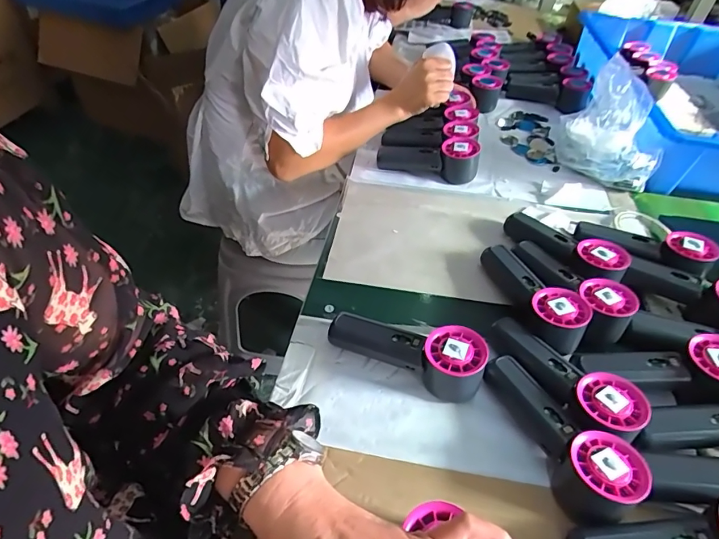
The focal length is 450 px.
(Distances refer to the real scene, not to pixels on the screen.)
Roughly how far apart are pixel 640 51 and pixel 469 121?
66.5 cm

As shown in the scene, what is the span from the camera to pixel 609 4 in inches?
49.97

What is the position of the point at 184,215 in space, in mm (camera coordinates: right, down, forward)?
(-362, -112, 921)

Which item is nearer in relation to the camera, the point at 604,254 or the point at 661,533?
the point at 661,533

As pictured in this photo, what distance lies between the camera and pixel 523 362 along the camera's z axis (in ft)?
1.45

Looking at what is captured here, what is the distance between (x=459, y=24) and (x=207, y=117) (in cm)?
89.6

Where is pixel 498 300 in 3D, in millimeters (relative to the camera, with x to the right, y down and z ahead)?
(166, 38, 532)

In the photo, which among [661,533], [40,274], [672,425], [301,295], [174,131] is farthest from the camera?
[174,131]

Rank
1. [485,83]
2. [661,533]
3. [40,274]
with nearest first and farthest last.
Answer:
[40,274] < [661,533] < [485,83]

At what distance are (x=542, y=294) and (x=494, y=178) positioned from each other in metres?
0.30

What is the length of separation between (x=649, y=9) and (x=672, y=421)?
4.417 feet

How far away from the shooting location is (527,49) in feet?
3.46

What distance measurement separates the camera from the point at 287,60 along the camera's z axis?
595 millimetres

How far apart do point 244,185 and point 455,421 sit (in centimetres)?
56.0

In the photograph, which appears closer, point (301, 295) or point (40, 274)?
point (40, 274)

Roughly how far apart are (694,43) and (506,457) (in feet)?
3.91

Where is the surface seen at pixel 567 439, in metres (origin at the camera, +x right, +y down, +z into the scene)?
(0.175, 0.143, 0.376)

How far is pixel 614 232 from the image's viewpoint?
0.59 meters

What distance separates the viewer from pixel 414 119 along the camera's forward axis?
0.76m

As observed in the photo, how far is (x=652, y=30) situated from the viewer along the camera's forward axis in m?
1.08

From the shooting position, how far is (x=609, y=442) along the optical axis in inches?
14.33

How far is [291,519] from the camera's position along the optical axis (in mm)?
253

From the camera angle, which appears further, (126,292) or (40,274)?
(126,292)
